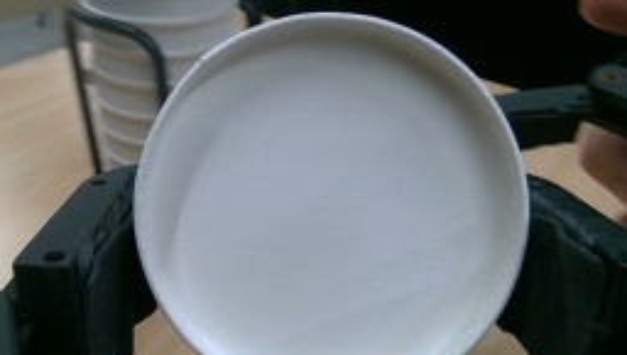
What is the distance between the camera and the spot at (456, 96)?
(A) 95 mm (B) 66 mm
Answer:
A
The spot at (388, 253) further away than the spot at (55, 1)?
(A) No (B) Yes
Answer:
A
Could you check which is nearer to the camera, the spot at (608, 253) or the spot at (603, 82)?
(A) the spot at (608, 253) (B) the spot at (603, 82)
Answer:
A
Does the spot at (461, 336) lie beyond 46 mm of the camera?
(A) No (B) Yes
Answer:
B
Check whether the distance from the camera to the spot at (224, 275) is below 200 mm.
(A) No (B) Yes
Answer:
B
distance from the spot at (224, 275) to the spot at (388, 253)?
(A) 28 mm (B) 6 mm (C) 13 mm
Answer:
A
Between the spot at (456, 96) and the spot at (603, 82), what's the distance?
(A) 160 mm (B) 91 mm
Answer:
B
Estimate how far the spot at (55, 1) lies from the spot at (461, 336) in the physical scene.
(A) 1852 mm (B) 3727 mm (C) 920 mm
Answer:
A
